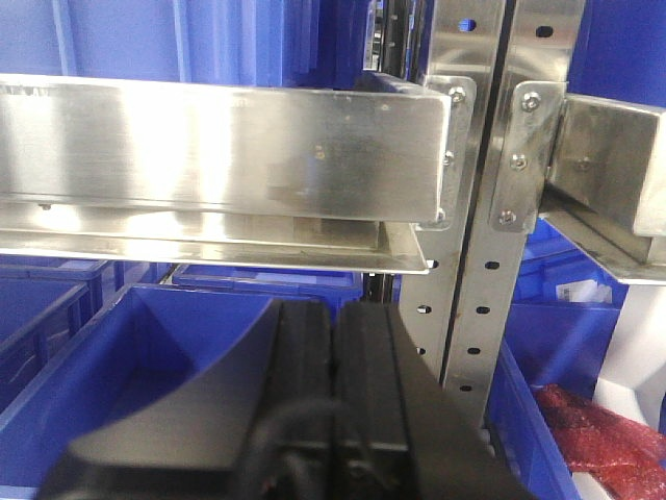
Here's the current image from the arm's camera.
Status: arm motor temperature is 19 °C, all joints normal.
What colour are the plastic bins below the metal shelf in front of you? The bins are blue.
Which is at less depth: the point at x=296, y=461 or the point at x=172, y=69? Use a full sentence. Of the point at x=172, y=69 and the point at x=296, y=461, the one nearer the lens is the point at x=296, y=461.
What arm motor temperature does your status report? 19 °C
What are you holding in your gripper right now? Nothing
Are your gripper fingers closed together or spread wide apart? Closed together
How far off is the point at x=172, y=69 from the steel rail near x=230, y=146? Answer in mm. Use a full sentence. The vector from the steel rail near x=230, y=146 to the point at x=172, y=69 has a length of 52 mm.
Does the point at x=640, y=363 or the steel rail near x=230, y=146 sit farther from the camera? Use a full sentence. Checking the point at x=640, y=363 against the steel rail near x=230, y=146, the farther from the camera turns out to be the point at x=640, y=363.
